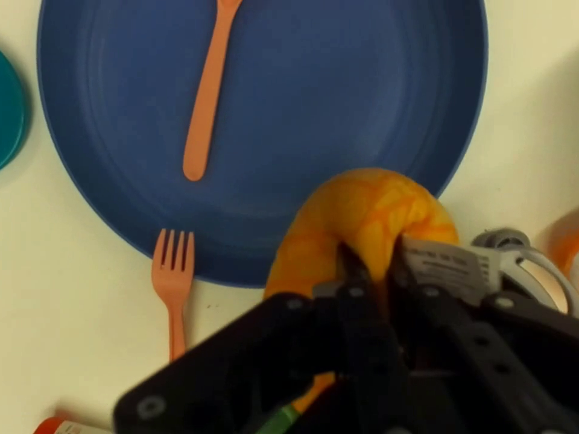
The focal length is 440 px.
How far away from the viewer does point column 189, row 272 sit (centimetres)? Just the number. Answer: 25.7
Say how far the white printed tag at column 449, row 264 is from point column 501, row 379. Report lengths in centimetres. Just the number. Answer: 5.3
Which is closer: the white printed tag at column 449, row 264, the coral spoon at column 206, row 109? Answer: white printed tag
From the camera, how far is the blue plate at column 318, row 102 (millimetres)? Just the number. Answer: 274
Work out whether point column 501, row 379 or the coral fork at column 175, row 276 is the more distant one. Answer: coral fork at column 175, row 276
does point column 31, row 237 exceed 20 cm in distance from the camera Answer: Yes.
